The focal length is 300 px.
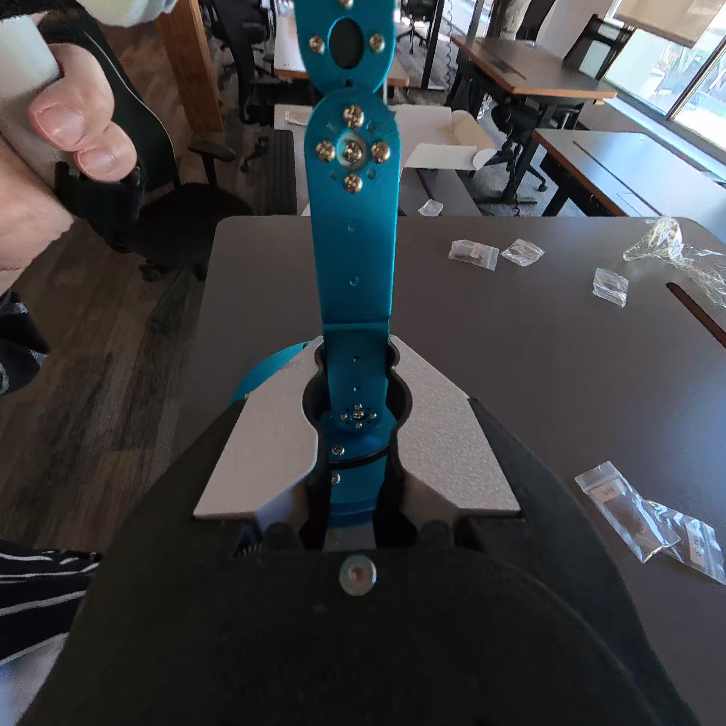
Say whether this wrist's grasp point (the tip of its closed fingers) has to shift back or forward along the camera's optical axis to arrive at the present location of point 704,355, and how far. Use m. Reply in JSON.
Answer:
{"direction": "forward", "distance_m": 0.188}

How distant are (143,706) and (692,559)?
0.344 metres

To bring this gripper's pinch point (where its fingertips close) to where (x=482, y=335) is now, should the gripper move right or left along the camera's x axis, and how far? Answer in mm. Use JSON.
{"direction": "right", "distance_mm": 131}

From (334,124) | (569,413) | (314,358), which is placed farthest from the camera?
(569,413)

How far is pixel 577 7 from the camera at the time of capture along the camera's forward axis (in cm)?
349.0

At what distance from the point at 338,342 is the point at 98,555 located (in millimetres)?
587

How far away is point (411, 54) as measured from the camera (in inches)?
189.30

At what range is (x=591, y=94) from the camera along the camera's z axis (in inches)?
76.24

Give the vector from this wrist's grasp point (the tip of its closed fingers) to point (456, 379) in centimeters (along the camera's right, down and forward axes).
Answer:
(9.2, 2.9, 14.3)

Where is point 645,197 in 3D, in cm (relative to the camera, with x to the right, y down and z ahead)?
(128.7, -75.2, 138.8)

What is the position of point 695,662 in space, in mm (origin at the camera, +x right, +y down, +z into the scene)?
(211, 190, 193)

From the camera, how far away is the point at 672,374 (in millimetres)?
322

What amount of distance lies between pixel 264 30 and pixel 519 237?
173.05 inches

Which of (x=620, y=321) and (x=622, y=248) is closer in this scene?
(x=620, y=321)

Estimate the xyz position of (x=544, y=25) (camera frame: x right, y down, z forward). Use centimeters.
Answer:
(233.2, -433.6, 391.8)

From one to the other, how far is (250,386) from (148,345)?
1644 mm

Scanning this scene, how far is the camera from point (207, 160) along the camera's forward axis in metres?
1.411

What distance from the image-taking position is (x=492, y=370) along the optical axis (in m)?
0.306

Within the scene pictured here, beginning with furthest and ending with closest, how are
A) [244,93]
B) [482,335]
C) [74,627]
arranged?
1. [244,93]
2. [482,335]
3. [74,627]

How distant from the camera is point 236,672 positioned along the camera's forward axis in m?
0.041

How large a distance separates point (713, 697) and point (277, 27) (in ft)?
10.690

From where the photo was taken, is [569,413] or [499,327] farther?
[499,327]

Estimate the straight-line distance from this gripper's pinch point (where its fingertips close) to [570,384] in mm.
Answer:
260

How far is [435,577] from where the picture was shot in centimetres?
5.0

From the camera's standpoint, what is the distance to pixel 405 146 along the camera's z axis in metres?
1.150

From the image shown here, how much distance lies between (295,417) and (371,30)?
0.098 meters

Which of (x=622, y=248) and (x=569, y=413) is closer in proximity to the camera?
(x=569, y=413)
